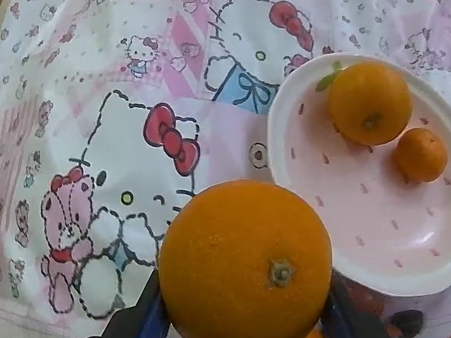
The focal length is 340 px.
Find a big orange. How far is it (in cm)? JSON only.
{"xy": [244, 260], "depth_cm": 9.3}
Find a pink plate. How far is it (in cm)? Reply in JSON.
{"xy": [402, 238], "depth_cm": 23.7}
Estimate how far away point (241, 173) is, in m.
0.221
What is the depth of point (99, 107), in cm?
19.9
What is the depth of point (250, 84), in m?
0.244
